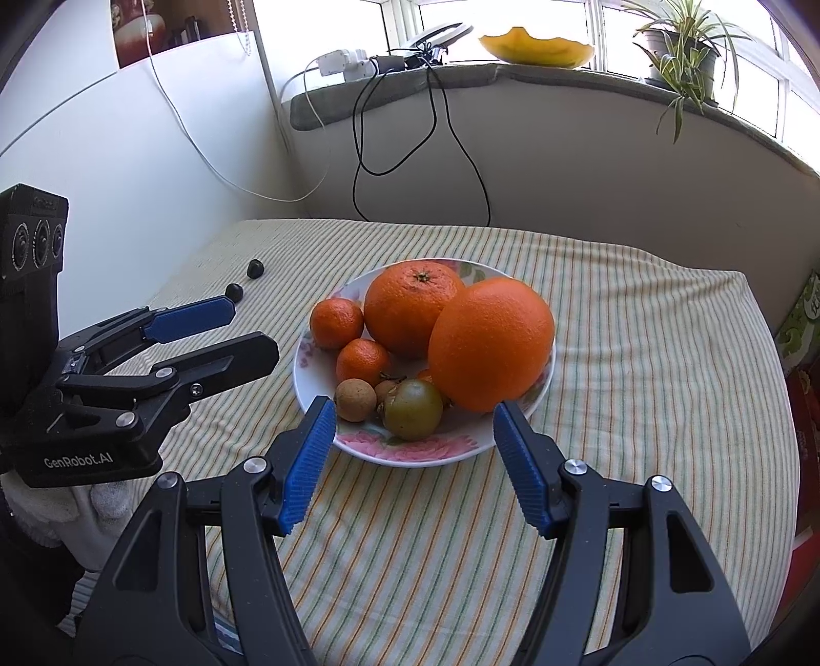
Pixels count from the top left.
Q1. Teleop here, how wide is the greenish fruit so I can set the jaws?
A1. 3.1 cm

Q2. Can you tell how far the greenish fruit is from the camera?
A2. 15.9 cm

